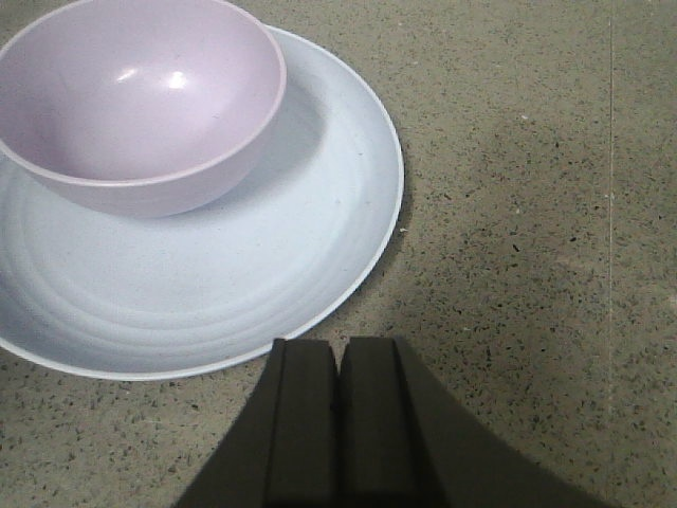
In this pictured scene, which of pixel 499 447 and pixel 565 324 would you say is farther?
pixel 565 324

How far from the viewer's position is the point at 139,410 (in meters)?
0.216

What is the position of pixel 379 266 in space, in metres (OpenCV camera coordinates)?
(0.020, 0.014, 0.261)

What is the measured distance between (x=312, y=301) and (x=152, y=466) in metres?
0.089

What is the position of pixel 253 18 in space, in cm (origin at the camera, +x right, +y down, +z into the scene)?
(-4.3, -11.1, 26.5)

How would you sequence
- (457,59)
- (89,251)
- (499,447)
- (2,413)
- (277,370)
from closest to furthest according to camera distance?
(499,447) → (277,370) → (2,413) → (89,251) → (457,59)

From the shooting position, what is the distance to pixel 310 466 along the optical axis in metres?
0.074

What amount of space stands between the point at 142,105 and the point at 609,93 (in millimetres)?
295

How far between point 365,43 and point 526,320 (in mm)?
215

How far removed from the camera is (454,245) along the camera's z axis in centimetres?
27.2

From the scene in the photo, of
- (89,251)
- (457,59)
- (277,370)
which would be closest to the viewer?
(277,370)

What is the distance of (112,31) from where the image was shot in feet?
0.909

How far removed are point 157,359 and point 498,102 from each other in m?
0.255

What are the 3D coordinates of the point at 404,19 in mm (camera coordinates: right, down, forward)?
(48, -157, 378)

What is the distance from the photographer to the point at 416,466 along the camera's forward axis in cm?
7.8

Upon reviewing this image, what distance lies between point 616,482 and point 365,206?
16.0cm

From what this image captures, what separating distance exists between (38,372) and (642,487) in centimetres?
25.4

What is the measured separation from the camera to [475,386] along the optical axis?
9.14 inches

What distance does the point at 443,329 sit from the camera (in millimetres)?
245

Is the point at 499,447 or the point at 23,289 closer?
the point at 499,447

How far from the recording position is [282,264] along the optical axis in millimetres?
252

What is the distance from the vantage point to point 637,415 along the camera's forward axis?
232 mm

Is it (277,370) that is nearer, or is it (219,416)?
(277,370)
